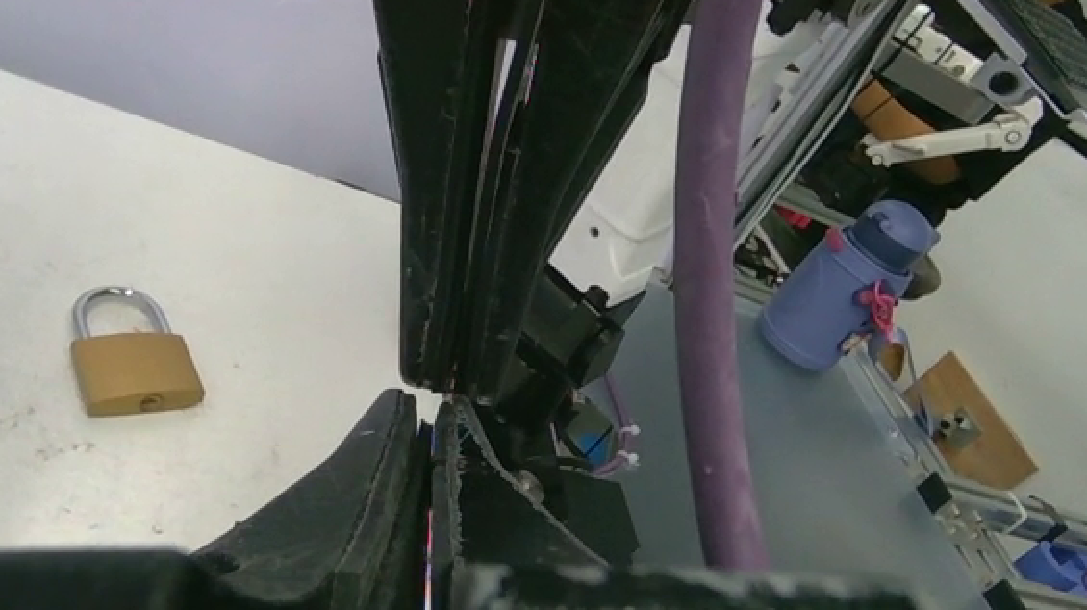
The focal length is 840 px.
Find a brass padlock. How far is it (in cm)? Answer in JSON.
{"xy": [135, 368], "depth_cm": 48.8}
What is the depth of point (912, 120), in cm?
136.2
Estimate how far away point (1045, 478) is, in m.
2.159
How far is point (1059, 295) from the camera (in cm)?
226.7
